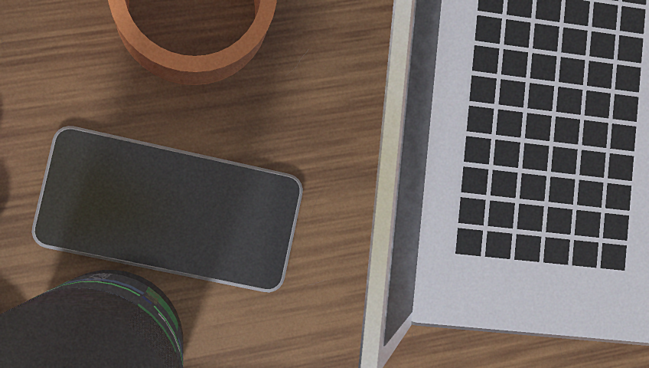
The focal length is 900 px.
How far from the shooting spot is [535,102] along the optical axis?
1.852 ft

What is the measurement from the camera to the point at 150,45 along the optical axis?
49.5 centimetres

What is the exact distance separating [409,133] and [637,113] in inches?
10.39

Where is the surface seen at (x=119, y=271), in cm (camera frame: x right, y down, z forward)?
(-12.1, 5.1, 52.9)

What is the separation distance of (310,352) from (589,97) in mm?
237

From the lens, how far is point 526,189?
0.561 metres

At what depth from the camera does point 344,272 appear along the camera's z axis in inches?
21.83

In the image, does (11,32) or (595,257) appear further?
(595,257)

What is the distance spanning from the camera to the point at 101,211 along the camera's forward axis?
52.6 centimetres

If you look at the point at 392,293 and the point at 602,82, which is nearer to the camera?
the point at 392,293

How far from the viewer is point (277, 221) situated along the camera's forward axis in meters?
0.541

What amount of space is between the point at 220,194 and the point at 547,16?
0.766 ft

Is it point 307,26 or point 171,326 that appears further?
point 307,26

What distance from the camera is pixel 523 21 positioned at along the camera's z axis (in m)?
0.567

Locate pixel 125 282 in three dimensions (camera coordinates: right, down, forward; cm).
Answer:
(-10.1, 5.0, 45.6)

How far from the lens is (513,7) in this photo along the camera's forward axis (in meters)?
0.565

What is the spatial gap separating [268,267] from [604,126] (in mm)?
230
